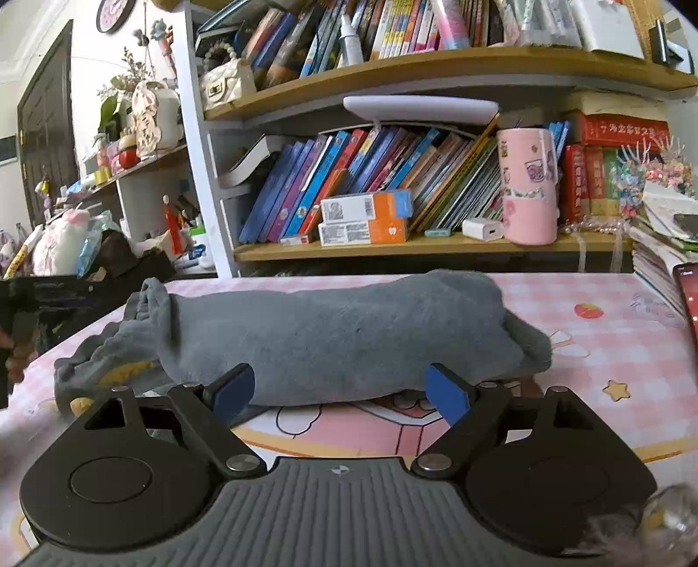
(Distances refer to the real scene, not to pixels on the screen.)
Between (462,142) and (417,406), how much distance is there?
433mm

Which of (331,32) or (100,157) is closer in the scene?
(331,32)

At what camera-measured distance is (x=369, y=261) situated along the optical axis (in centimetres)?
56.9

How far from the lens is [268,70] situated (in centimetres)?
50.6

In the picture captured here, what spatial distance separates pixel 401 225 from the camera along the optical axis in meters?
0.493

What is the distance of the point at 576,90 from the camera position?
1.159ft

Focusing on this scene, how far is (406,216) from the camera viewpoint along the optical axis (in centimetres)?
48.6

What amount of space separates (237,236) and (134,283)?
264mm

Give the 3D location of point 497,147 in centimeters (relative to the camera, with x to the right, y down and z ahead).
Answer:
(25.2, -22.8, 43.7)

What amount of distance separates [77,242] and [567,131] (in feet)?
3.219

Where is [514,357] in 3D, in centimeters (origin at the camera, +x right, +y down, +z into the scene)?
(10.3, 3.9, 16.7)

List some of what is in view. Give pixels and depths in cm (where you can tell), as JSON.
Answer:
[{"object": "pink checked tablecloth", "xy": [601, 349], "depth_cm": 22.2}, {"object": "dark door", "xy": [45, 130]}, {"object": "wooden bookshelf", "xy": [436, 73], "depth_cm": 42.6}, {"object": "pink tumbler", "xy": [528, 186], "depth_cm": 36.7}, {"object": "wall clock", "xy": [111, 13]}]

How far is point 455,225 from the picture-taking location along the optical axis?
50.5cm

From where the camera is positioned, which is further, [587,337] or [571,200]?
[571,200]

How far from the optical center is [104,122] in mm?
885

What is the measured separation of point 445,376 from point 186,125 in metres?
0.629

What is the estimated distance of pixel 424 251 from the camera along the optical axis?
0.483 meters

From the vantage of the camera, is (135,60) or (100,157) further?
(100,157)
